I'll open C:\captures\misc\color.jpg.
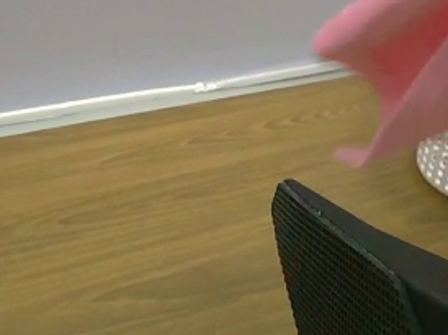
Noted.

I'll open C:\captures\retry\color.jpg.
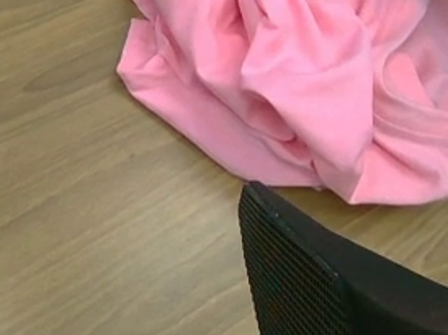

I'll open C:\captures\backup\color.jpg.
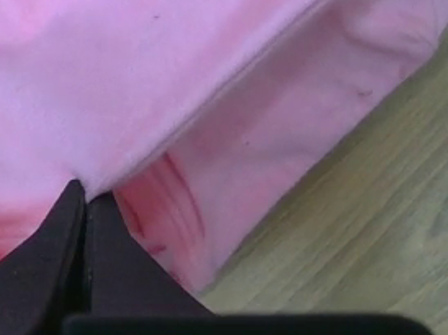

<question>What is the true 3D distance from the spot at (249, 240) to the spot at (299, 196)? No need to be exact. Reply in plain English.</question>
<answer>The 3D distance between the spot at (249, 240) and the spot at (299, 196) comes to 25 millimetres.</answer>
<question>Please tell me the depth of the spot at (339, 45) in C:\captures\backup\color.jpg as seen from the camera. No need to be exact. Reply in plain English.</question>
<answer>The distance from the camera to the spot at (339, 45) in C:\captures\backup\color.jpg is 185 millimetres.</answer>
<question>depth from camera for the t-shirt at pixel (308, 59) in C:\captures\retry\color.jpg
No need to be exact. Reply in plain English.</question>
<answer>The depth of the t-shirt at pixel (308, 59) in C:\captures\retry\color.jpg is 366 millimetres.</answer>
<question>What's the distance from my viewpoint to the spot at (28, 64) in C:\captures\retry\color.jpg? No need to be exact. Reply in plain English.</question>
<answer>The camera sees the spot at (28, 64) in C:\captures\retry\color.jpg at a depth of 378 millimetres.</answer>
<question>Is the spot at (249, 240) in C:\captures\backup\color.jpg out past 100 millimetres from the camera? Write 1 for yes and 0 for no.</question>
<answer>1</answer>
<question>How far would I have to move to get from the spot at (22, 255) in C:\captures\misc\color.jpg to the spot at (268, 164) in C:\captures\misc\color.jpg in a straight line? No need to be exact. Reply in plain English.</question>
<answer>distance from the spot at (22, 255) in C:\captures\misc\color.jpg to the spot at (268, 164) in C:\captures\misc\color.jpg is roughly 271 millimetres</answer>
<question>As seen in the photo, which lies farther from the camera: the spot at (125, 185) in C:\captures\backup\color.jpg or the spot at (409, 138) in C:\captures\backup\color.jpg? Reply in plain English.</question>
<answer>Looking at the spot at (125, 185) in C:\captures\backup\color.jpg and the spot at (409, 138) in C:\captures\backup\color.jpg, the one further back is the spot at (409, 138) in C:\captures\backup\color.jpg.</answer>
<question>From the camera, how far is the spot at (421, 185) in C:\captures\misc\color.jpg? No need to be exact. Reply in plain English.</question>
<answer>From the lens, the spot at (421, 185) in C:\captures\misc\color.jpg is about 684 millimetres away.</answer>
